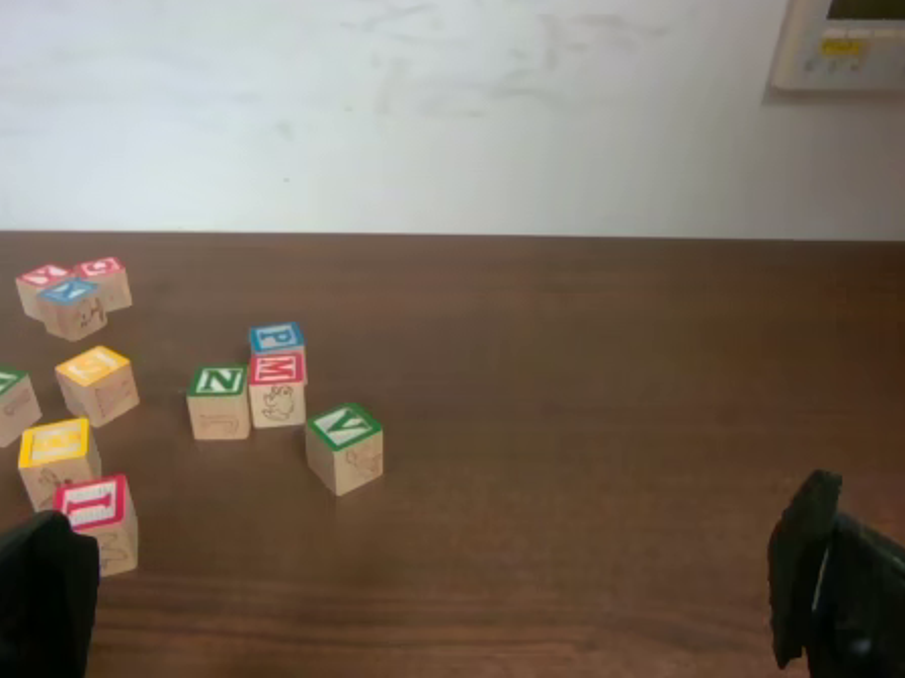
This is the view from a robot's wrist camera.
the blue-lettered cube at (69, 304) how wide
Report lengths in cm. Format: JSON
Answer:
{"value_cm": 4.0}
